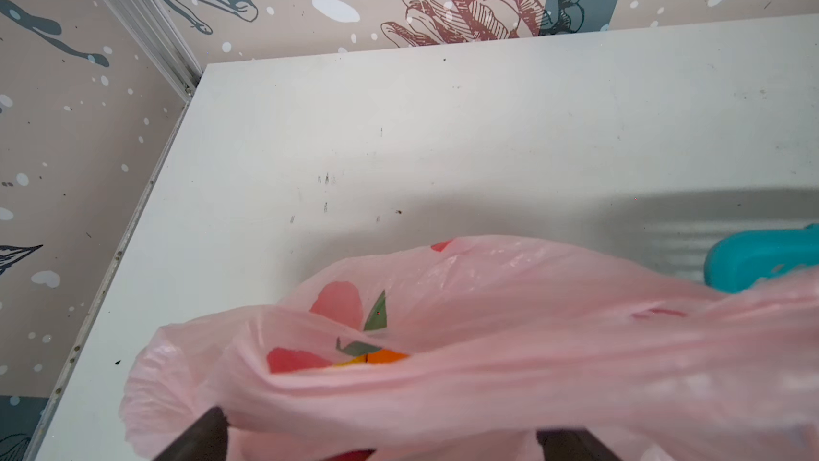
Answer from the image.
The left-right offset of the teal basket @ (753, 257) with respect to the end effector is 21.5 centimetres to the right.
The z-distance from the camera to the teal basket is 18.6 centimetres.
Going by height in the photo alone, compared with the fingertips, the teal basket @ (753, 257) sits higher.
